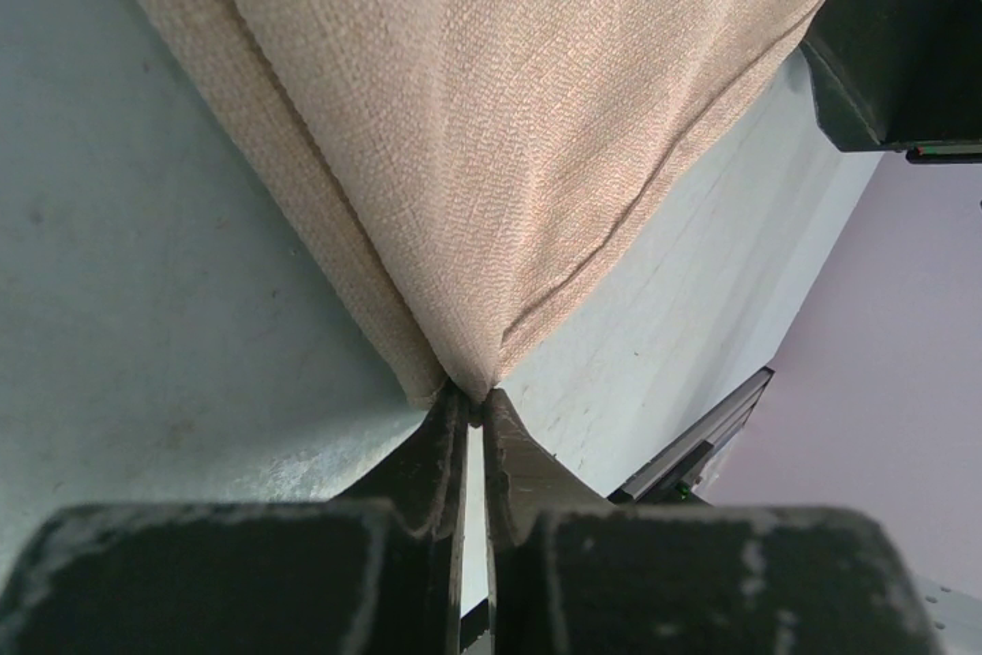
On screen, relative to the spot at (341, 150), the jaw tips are lower.
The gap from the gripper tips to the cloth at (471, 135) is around 7 cm.
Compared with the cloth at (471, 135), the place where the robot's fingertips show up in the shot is lower.
